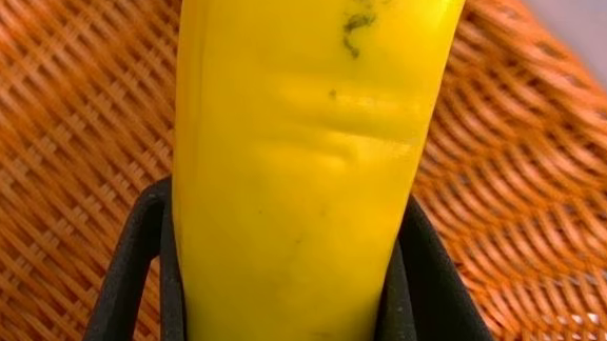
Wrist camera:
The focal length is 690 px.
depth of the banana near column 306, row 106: 8.0 cm.
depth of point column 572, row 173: 20.5 cm.
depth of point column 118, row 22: 22.8 cm.
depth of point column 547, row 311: 23.9 cm.
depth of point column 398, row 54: 7.9 cm.
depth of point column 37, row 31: 21.8 cm.
